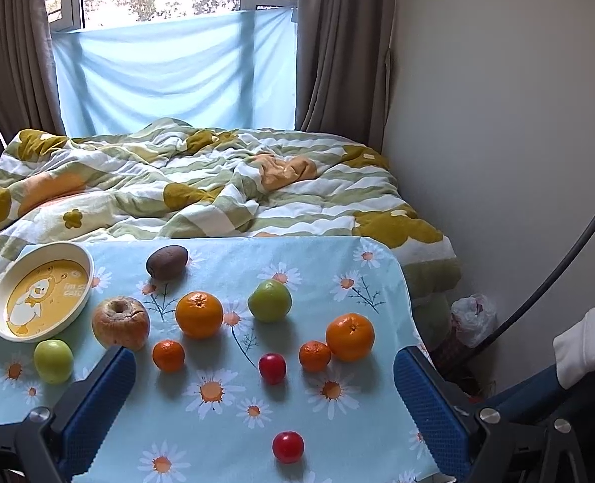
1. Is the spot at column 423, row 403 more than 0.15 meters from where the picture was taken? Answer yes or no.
No
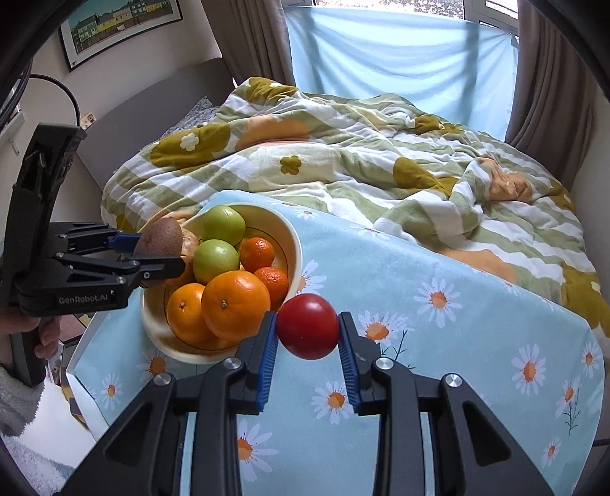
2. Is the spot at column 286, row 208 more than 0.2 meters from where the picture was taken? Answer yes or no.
Yes
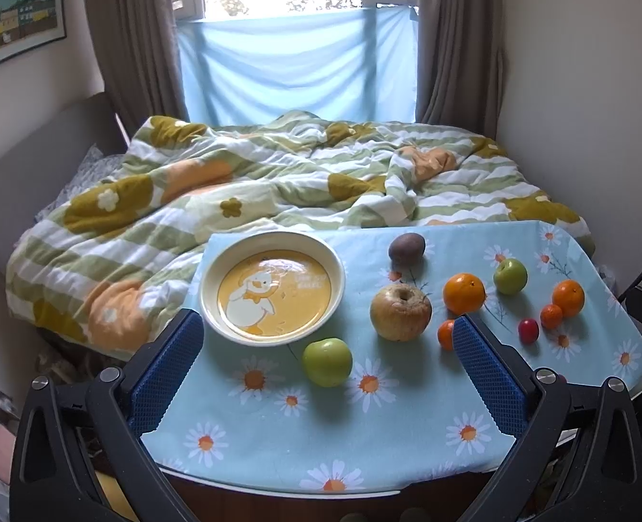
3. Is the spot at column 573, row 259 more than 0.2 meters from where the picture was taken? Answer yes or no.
Yes
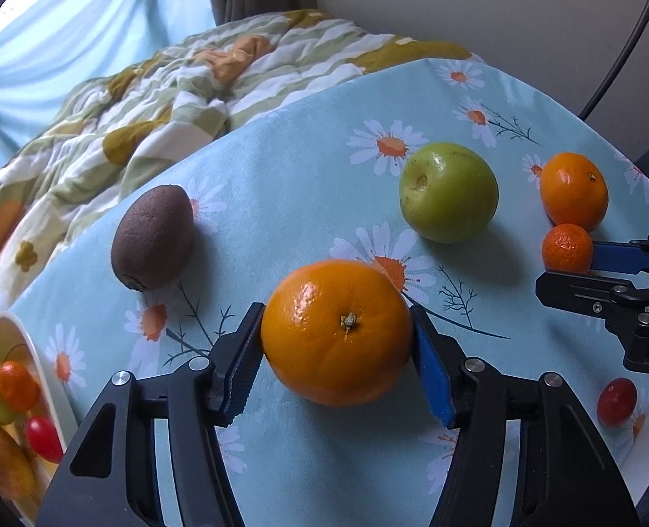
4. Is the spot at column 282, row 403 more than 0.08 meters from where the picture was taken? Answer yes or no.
Yes
